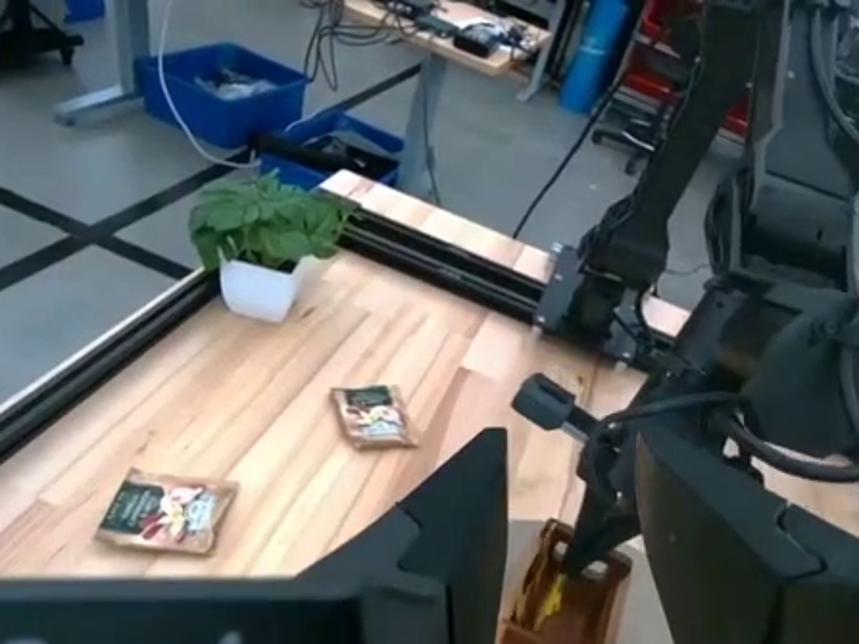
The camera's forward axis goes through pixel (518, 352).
What is the position of the potted plant expressed in the camera frame? Axes: x right, y down, z forward. Answer in cm.
=> [-21.6, -10.7, 53.7]
Camera-frame coordinates of the dark tea packet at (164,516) (x right, y down, z forward), in cm?
=> [-24.4, 11.3, 42.6]
